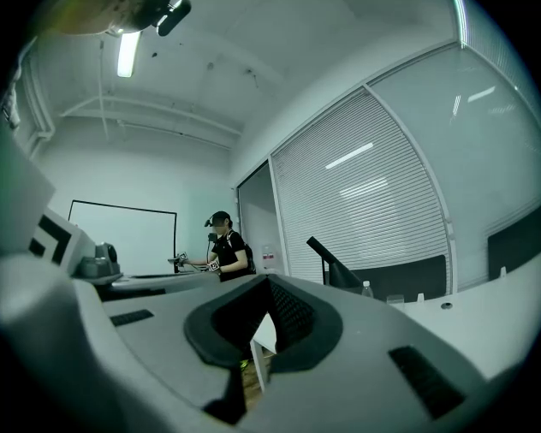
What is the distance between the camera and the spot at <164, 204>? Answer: 1.43 m
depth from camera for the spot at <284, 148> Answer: 1.31 m
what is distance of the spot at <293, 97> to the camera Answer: 1.21 m
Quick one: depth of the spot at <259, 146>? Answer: 1.62 m
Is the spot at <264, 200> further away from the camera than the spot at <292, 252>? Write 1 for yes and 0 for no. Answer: 1
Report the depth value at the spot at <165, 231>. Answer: 1.05 m
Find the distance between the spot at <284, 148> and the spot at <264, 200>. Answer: 1.45 m
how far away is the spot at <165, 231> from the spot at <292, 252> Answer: 1.23 m
